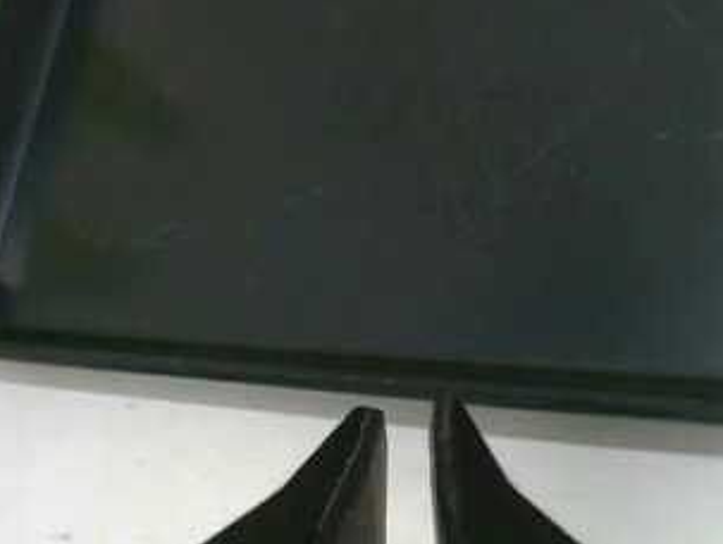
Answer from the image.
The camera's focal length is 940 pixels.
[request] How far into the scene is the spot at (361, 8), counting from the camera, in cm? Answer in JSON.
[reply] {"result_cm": 33.2}
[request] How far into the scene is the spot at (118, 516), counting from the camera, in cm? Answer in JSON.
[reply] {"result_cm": 31.3}
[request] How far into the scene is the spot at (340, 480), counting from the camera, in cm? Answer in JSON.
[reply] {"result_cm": 10.7}
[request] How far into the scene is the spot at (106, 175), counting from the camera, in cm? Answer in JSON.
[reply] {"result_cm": 36.8}
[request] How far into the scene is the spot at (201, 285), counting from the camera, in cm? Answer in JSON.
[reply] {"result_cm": 32.7}
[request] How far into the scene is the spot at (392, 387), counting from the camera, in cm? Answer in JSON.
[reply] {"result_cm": 25.5}
